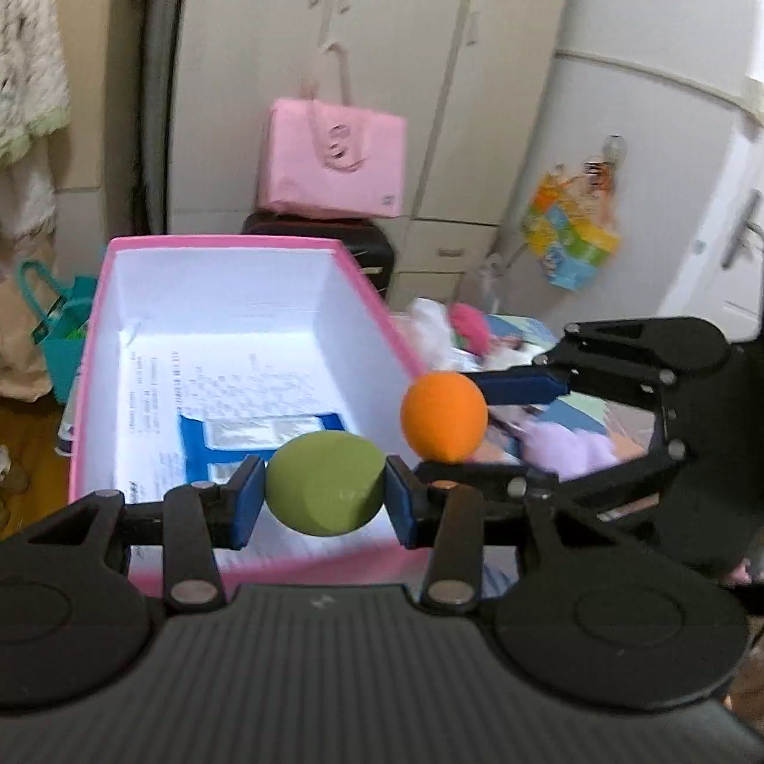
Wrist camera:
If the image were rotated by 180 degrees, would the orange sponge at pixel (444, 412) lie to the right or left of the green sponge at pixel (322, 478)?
left
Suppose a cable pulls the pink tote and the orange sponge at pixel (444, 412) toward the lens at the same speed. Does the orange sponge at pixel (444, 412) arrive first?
yes
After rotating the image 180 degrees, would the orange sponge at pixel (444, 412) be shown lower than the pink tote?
no
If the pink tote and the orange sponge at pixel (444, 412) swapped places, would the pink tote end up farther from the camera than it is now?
no
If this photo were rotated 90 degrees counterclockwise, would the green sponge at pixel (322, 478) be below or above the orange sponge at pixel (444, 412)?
below
